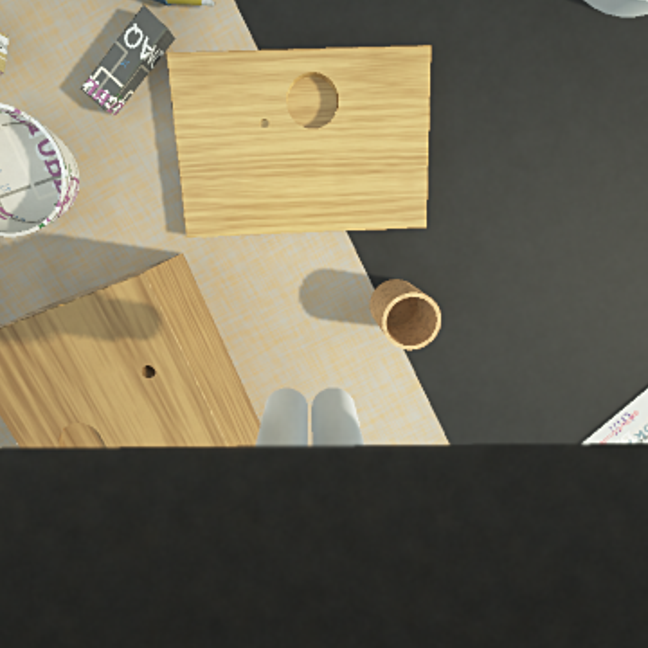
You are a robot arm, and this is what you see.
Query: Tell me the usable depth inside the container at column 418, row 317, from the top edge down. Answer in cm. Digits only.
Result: 3
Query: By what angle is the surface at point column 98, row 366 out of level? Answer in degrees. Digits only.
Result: 0
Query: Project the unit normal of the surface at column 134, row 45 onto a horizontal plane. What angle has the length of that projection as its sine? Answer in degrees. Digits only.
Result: 0
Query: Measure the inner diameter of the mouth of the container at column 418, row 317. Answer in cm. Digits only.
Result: 3
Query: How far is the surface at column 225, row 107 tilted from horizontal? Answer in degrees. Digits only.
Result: 0
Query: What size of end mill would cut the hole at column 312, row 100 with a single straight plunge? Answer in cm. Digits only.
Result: 3
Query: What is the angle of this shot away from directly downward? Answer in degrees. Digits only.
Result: 18
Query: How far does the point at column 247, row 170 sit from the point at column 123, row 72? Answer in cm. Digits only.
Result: 7
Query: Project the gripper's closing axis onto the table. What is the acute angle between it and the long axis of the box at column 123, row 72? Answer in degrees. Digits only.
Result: 47
